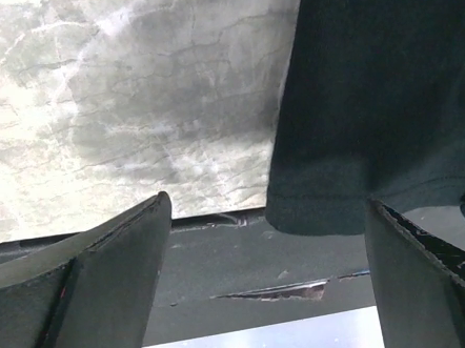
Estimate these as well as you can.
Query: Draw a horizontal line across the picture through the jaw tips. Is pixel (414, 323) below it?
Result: Yes
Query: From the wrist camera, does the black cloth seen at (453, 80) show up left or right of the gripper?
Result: Right
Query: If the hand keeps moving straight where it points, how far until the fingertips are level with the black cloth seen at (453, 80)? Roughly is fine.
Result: 0.03 meters
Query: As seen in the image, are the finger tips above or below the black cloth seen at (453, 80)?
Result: Below
